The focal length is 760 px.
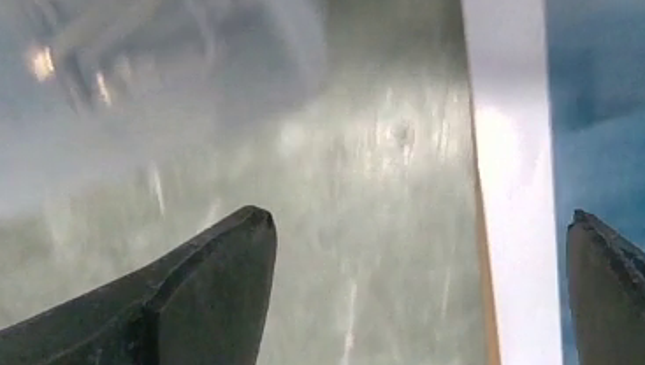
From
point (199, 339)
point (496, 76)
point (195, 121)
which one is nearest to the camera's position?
point (199, 339)

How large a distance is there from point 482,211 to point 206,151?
0.223 feet

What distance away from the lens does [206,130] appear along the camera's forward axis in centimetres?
18.5

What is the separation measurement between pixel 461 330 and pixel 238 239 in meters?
0.096

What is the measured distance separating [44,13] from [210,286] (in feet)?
0.298

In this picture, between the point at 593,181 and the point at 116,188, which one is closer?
the point at 593,181

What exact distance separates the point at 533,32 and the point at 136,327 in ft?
0.341

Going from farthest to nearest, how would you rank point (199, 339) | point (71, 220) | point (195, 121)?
point (71, 220)
point (195, 121)
point (199, 339)

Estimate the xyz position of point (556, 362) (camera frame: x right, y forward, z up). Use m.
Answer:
(0.064, 0.202, -0.049)

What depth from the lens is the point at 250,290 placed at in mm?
137

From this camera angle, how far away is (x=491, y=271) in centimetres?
19.1

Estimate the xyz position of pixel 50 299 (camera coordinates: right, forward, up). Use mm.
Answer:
(-72, 220, -31)

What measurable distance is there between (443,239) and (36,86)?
0.102 metres

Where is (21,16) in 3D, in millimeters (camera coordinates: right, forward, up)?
(-65, 176, 37)

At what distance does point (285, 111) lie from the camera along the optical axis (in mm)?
178

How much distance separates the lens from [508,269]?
0.189 meters

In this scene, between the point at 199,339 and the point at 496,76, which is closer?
the point at 199,339

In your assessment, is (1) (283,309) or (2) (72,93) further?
(1) (283,309)

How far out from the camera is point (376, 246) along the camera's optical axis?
19.5 cm

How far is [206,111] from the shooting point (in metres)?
0.182

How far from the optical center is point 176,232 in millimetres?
202

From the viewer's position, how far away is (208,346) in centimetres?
11.4

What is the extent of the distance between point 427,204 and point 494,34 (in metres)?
0.047
